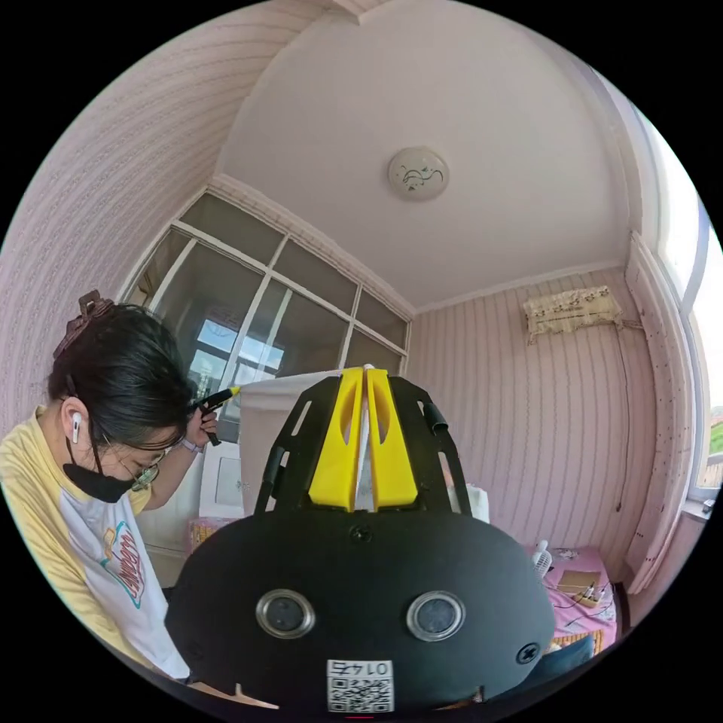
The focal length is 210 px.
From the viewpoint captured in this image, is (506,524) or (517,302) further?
(517,302)

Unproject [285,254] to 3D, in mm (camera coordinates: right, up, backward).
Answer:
(-807, 1198, -1969)

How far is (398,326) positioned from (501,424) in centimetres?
184.9

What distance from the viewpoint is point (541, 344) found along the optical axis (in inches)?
66.21

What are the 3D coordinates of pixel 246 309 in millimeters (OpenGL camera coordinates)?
(-1059, 537, -1734)

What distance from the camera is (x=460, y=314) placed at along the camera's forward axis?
2528mm

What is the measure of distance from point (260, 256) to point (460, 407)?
2.632 m

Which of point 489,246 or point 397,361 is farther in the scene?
point 397,361

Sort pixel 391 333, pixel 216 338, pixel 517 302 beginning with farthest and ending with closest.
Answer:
pixel 391 333 → pixel 517 302 → pixel 216 338

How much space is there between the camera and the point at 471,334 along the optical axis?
234.3 centimetres

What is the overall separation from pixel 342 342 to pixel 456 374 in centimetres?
136.5

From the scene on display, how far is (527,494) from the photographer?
4.564ft

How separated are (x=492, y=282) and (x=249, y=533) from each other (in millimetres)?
2885

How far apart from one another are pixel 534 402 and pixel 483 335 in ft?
3.148

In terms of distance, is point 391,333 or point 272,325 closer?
point 272,325

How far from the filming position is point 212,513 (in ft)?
3.767

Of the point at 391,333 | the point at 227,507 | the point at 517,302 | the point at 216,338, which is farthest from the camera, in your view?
the point at 391,333

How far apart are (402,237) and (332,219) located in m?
0.769

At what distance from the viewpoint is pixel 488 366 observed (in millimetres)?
2079

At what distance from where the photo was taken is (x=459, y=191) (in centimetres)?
133.1

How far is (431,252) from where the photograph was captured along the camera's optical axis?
205.9cm

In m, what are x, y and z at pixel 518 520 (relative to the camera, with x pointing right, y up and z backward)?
(1.462, -1.419, -1.341)

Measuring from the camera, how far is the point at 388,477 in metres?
0.063
